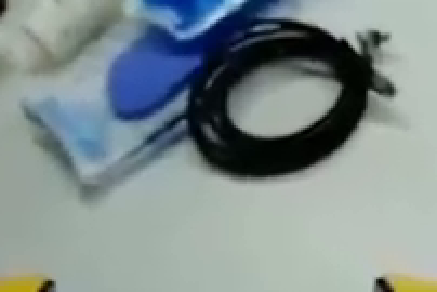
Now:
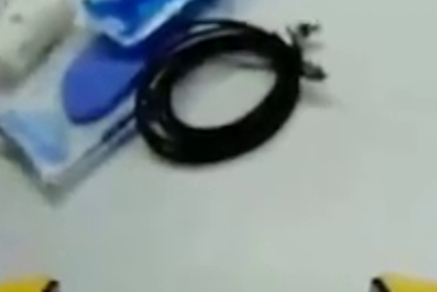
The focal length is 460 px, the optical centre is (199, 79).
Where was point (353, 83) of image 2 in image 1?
[419, 99]
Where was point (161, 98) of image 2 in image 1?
[216, 100]
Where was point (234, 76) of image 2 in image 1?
[298, 83]
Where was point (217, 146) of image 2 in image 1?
[275, 157]
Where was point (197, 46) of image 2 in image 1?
[258, 46]
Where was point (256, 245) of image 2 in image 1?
[307, 270]
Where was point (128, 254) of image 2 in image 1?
[167, 266]
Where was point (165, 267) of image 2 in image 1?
[206, 284]
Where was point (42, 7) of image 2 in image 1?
out of view
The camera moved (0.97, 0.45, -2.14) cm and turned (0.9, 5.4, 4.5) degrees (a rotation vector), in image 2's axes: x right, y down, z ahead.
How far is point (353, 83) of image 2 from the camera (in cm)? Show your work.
Same point in image 1: (419, 99)
Lens distortion: too large to triangulate
Depth: about 27.3 cm
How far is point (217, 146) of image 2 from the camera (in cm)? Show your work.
Same point in image 1: (275, 157)
Lens distortion: small
With the camera's turn undone = (275, 157) rotated by (-0.9, -5.4, -4.5) degrees = (237, 159)
Disparity in x = 237 - 217 = 20 px
Pixels from centre = 237 - 199 = 38 px
Depth = (focal length * move right - pixels from centre * move ahead) / disparity = (460 * 0.97 - 38 * (-2.14)) / 20 = (446.2 - (-81.32)) / 20 = 527.52 / 20 = 26.4 cm
